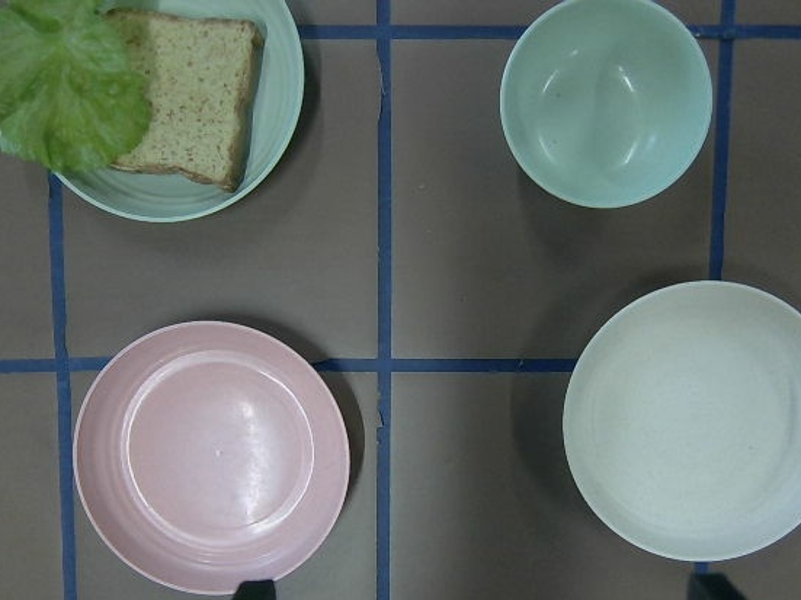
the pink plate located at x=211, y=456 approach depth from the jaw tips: 349 mm.
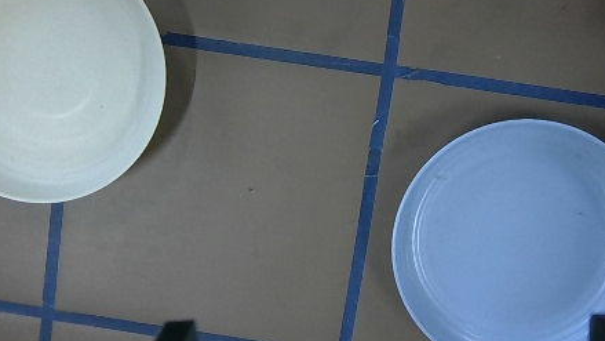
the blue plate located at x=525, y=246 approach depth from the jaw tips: 342 mm.
